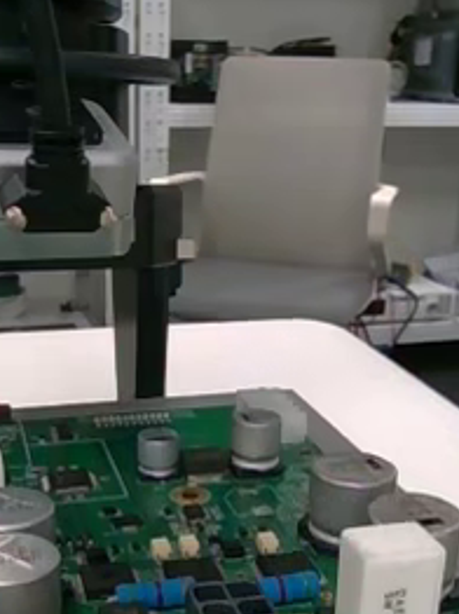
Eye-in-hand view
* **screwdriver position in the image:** Not in view.
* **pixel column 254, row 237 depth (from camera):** 7.8 feet.
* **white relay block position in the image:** column 389, row 601
